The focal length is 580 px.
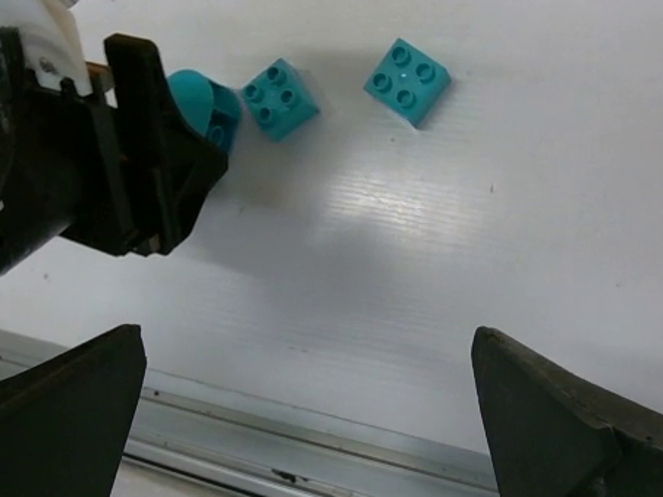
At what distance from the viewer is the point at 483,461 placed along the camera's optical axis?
296mm

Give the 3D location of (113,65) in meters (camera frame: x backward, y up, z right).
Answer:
(-0.230, 0.073, -0.087)

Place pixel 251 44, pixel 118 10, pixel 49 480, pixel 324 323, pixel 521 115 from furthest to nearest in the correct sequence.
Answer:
pixel 118 10, pixel 251 44, pixel 324 323, pixel 521 115, pixel 49 480

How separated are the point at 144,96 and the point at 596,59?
0.212 metres

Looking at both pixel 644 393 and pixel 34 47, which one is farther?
pixel 644 393

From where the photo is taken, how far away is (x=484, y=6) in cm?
30.2

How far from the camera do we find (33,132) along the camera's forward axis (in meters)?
0.222

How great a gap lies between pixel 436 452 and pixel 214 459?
0.145 m

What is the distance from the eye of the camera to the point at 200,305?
354 mm

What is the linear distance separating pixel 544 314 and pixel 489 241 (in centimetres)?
4.6

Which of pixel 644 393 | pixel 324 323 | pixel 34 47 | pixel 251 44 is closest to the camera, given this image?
pixel 34 47

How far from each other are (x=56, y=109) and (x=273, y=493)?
24.8 centimetres

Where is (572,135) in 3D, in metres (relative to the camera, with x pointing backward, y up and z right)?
(-0.284, 0.055, 0.118)

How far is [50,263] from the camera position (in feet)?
1.304

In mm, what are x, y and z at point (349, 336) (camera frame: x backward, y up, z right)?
(-320, -49, 10)

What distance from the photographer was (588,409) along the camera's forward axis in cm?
8.9

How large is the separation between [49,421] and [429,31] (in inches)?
10.93

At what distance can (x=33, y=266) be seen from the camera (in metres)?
0.403

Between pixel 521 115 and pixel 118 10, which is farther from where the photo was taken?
pixel 118 10

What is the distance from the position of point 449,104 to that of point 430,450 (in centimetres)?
18.5

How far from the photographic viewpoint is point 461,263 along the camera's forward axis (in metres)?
0.300

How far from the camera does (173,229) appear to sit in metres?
0.274

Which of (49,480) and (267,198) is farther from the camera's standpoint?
(267,198)
